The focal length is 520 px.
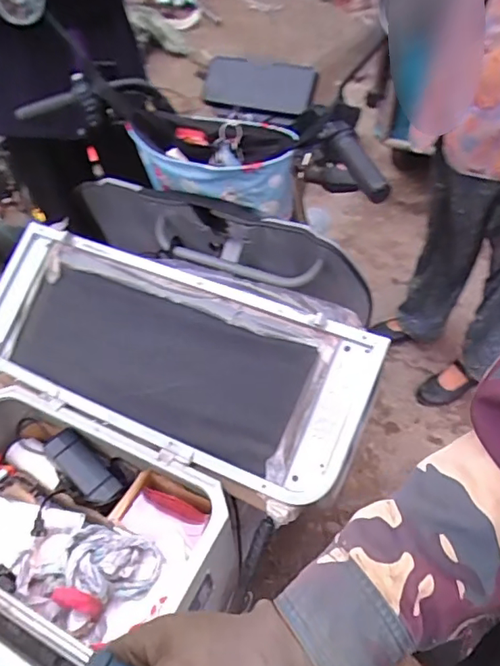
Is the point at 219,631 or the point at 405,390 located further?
the point at 405,390

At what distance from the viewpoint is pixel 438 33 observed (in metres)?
0.964

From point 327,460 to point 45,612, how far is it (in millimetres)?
484

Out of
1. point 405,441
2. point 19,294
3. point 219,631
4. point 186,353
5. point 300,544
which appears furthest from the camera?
point 405,441

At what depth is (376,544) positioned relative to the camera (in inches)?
12.78

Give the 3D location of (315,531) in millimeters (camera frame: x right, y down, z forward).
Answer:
(167, 504, 1316)

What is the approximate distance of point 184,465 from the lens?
836mm

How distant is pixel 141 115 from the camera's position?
3.062ft

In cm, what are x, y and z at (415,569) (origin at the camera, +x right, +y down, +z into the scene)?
(9.8, 14.1, 30.8)

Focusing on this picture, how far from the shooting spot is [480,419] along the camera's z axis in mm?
336

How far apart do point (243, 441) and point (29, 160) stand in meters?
1.005

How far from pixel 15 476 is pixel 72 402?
0.668ft

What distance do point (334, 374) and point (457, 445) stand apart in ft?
1.550

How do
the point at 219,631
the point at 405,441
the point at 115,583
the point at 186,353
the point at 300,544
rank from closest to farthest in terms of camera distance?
the point at 219,631 → the point at 115,583 → the point at 186,353 → the point at 300,544 → the point at 405,441

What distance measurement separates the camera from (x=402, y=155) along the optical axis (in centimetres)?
216.0

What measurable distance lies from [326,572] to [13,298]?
92.1cm

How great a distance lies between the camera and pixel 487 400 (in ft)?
1.120

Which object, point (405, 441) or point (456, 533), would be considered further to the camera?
point (405, 441)

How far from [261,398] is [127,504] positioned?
11.41 inches

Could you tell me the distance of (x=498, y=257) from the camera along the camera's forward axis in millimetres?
1230

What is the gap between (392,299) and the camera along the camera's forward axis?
1.801 metres

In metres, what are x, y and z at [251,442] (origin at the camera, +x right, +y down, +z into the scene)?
(0.002, 0.179, 0.849)
